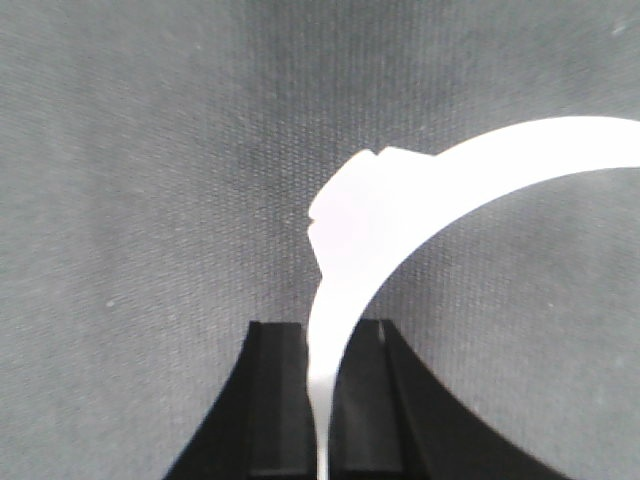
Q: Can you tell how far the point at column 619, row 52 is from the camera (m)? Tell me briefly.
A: The distance between the lens and the point at column 619, row 52 is 0.174 m.
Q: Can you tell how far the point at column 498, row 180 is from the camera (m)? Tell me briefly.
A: The distance between the lens and the point at column 498, row 180 is 0.123 m.
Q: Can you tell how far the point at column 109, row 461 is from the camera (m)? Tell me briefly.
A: The distance between the lens and the point at column 109, row 461 is 0.219 m.
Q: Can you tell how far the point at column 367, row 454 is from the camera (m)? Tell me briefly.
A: The distance between the lens and the point at column 367, row 454 is 0.080 m.
